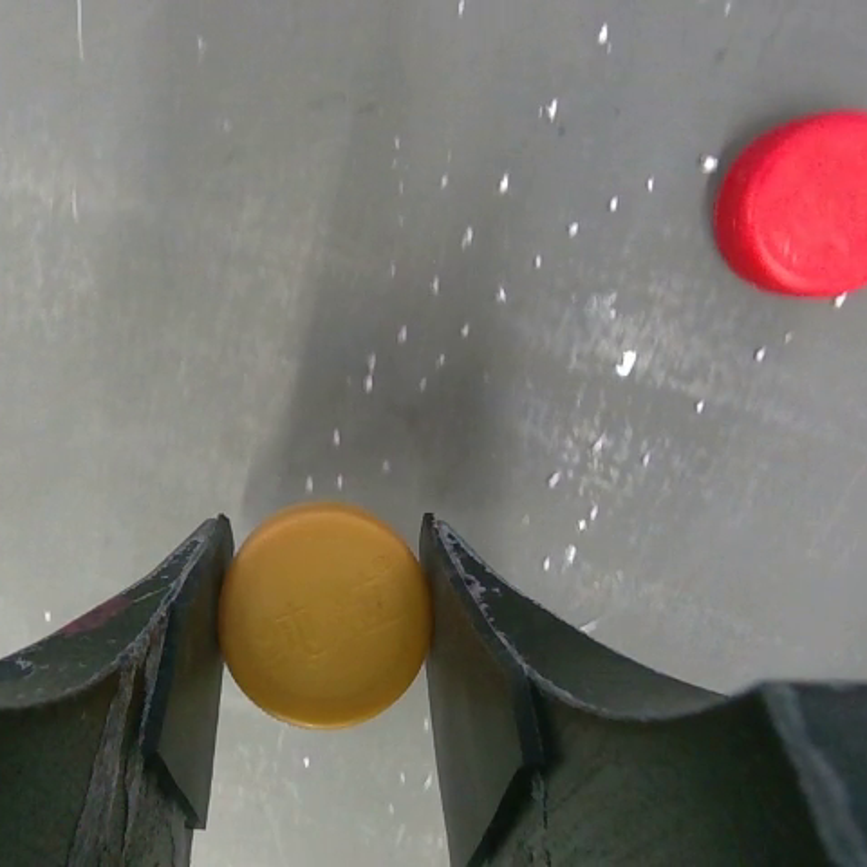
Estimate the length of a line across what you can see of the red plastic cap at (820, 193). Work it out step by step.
Actual size ≈ 3.1 cm
Edge pixels: (820, 114), (820, 297)
Size in the image = 297 - 114 = 183 px
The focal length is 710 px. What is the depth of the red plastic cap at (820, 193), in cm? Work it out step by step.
Distance = focal length × actual size / size in the image = 710 × 3.1 / 183 = 12.0 cm
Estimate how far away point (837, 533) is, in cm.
14.6
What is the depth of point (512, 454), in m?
0.152
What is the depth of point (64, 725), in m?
0.055
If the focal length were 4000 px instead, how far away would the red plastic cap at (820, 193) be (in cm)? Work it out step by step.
Distance = focal length × actual size / size in the image = 4000 × 3.1 / 183 = 67.8 cm
